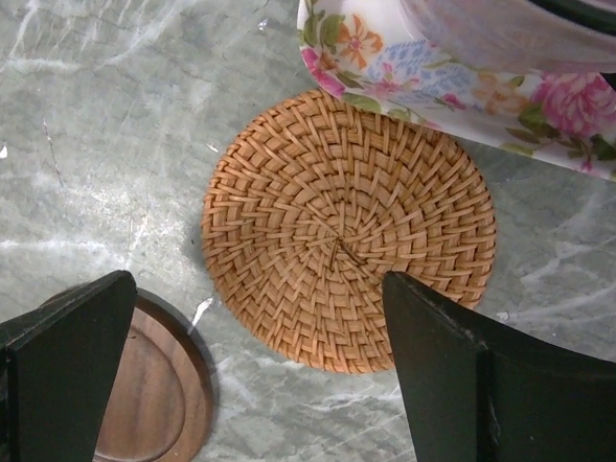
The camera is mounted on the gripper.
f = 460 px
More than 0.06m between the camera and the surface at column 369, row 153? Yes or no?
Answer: Yes.
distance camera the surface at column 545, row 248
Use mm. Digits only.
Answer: 152
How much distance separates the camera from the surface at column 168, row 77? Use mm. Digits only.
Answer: 155
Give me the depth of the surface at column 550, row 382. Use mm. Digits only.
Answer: 62
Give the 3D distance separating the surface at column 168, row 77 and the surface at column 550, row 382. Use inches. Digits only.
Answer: 5.7
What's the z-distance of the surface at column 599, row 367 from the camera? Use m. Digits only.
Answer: 0.072
